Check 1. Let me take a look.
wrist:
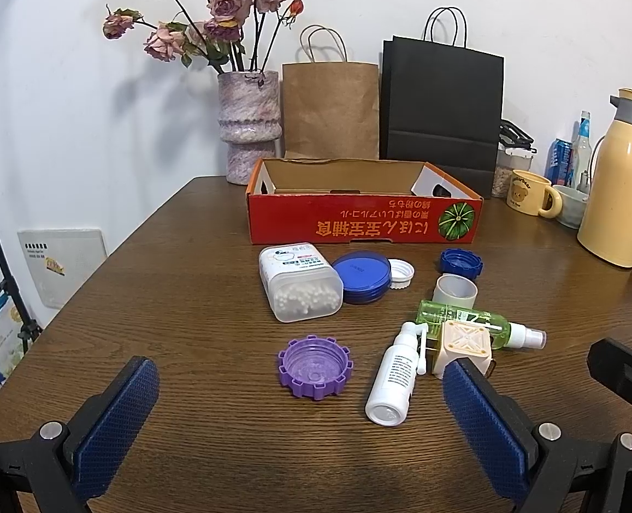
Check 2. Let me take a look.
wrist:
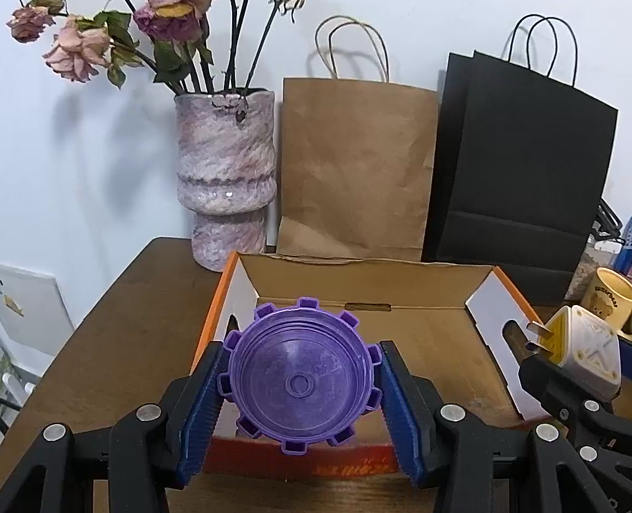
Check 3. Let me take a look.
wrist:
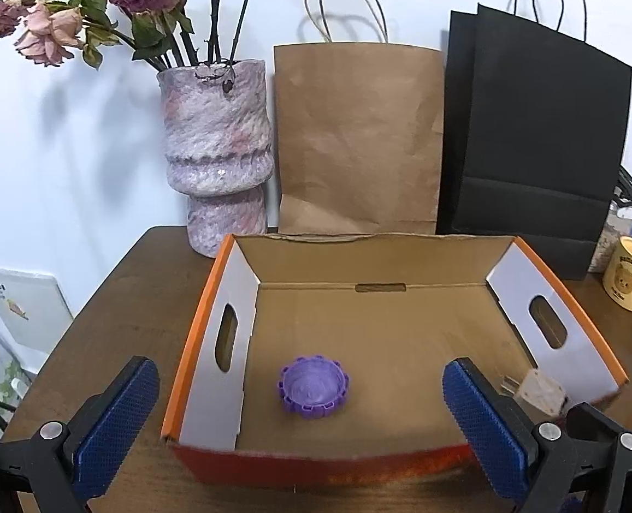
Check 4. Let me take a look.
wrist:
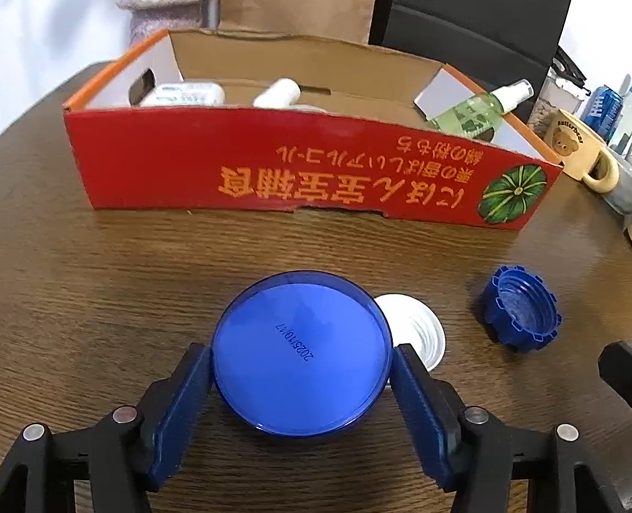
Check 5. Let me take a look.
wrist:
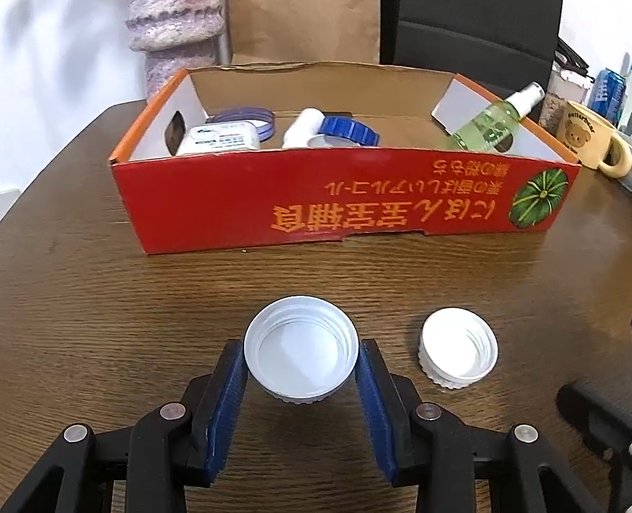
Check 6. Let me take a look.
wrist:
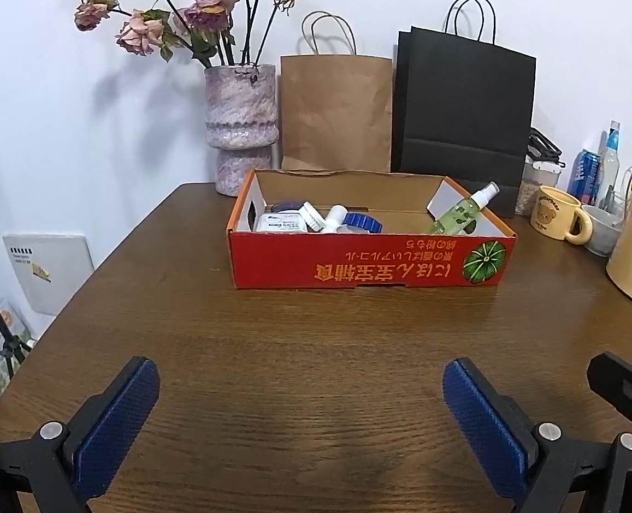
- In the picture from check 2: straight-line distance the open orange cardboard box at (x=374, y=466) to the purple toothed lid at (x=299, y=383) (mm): 151
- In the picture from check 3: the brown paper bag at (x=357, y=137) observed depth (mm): 369
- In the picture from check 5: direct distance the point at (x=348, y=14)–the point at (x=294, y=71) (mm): 127
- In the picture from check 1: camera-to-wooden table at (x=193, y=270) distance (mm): 378
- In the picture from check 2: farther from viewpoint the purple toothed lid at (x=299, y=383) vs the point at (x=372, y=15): point at (x=372, y=15)
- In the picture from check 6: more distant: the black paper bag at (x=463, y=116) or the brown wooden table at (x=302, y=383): black paper bag
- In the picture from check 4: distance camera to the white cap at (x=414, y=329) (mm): 143
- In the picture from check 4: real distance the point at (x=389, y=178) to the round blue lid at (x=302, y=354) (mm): 118
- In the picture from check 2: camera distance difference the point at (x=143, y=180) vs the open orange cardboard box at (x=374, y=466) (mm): 298
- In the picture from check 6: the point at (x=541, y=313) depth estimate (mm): 333
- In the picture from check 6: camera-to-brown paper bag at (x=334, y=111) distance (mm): 554
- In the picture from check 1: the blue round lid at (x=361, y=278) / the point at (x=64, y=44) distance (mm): 960
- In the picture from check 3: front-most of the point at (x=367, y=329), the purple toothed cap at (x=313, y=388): purple toothed cap at (x=313, y=388)
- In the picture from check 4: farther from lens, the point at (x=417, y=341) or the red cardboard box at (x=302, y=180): red cardboard box at (x=302, y=180)
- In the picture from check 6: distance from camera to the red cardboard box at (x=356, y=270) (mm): 348
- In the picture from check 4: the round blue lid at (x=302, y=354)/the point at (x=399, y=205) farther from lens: point at (x=399, y=205)
